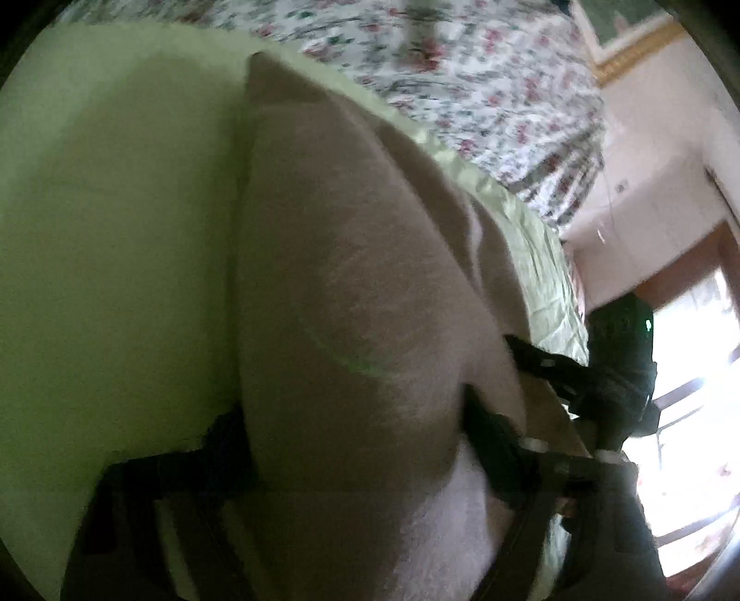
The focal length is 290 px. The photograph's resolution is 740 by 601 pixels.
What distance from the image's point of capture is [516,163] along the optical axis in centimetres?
45.9

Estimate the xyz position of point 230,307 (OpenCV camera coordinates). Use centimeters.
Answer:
(-5.4, -0.2, 10.6)

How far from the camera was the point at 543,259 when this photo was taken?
48.6 cm

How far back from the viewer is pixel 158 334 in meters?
0.082

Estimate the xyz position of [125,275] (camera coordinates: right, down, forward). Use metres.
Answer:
(-0.091, -0.014, 0.079)

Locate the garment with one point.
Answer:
[351,287]

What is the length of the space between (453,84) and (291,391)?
391 mm

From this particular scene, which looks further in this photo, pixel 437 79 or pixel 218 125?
pixel 437 79

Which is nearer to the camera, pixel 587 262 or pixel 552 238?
pixel 552 238

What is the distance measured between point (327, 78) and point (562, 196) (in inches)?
28.12

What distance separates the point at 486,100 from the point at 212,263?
1.397 ft

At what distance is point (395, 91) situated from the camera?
0.270 metres

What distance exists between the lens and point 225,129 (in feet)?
0.410

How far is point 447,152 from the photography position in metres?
0.355

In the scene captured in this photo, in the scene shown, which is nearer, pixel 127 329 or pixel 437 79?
pixel 127 329

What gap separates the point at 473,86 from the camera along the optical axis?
276 mm

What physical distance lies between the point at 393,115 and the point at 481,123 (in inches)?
7.02

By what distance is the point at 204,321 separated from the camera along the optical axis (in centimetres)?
9.5
